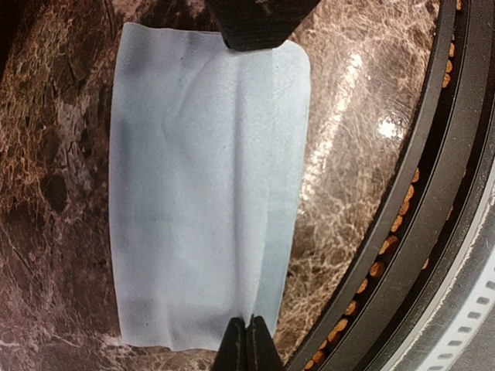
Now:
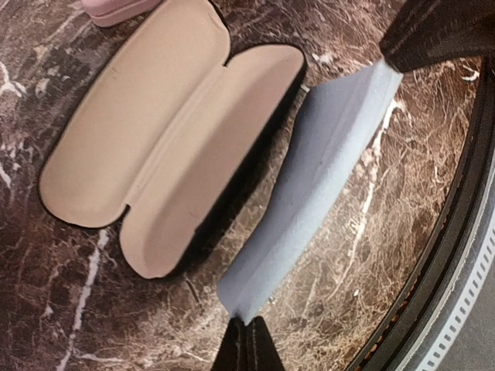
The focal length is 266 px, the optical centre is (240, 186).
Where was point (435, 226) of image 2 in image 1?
[429, 78]
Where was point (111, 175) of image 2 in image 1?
out of view
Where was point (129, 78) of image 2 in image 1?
out of view
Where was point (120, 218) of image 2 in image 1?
out of view
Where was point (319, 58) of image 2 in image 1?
out of view
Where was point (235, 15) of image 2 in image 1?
out of view
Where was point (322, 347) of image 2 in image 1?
hidden
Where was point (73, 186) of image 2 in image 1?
out of view
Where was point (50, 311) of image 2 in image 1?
out of view
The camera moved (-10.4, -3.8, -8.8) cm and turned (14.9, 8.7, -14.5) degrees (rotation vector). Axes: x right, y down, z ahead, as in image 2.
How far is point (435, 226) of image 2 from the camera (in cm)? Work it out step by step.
Same point in image 1: (429, 78)
Lens distortion: too large to triangulate
Estimated depth ≈ 19.4 cm
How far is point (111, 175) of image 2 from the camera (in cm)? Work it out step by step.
Same point in image 1: out of view, so can't triangulate
Estimated depth ≈ 14.2 cm
